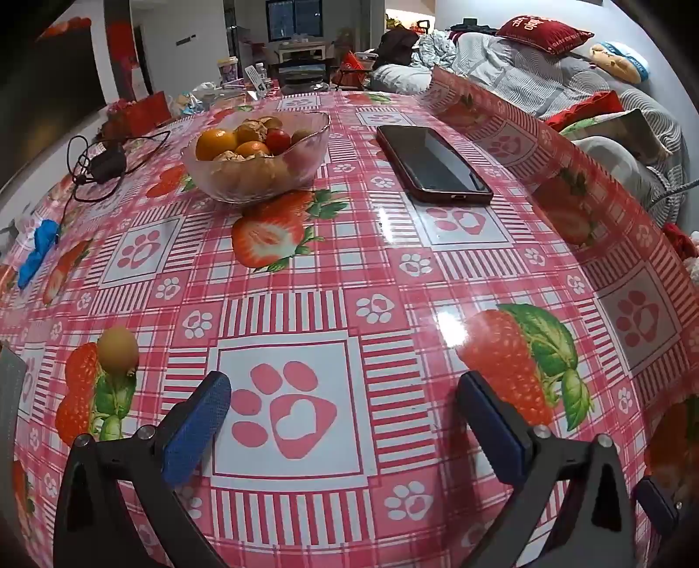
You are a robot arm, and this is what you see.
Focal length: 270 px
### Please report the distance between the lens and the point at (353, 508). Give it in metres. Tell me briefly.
That's 0.081 metres.

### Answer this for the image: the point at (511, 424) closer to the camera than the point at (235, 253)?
Yes

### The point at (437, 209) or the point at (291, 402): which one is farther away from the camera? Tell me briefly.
I'd go with the point at (437, 209).

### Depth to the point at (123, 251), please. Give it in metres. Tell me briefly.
About 0.171 metres.

